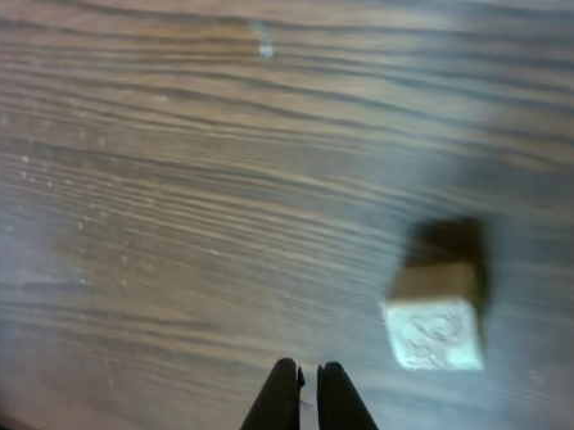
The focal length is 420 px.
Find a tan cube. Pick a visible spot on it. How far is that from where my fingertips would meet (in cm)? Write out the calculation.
Where the fingertips would meet: at (319, 382), depth ≈ 9.5 cm
Tan cube: at (430, 316), depth ≈ 14.5 cm
Forward = object depth - fingertip depth = 14.5 - 9.5 = 5.0 cm
Right of the fingertips ≈ 3.9 cm
Down from the fingertips ≈ -0.4 cm
Total distance = sqrt(forward^2 + right^2 + down^2) = sqrt(5.0^2 + 3.9^2 + (-0.4)^2) = 6.4 cm
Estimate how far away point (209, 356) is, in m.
0.246
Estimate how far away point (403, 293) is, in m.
0.155
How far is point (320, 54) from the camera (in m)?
0.155
